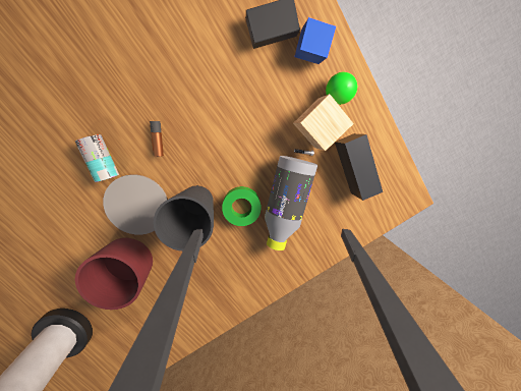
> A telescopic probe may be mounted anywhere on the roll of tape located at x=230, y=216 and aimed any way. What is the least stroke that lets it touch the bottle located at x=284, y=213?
8 millimetres
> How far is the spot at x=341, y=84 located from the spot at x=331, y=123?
54 millimetres
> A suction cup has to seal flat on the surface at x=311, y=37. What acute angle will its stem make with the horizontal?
90 degrees
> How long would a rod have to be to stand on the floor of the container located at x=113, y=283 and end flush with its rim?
62 millimetres
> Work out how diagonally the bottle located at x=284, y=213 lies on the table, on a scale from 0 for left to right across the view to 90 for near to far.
77 degrees
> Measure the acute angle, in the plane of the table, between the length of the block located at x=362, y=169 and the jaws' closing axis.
67 degrees
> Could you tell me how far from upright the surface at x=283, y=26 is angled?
90 degrees
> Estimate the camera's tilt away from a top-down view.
16 degrees
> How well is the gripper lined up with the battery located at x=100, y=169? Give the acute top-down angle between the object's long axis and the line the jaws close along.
73 degrees
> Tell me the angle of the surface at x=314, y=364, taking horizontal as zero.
90 degrees
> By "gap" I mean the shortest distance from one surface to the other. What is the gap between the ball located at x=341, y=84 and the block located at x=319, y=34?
24 millimetres
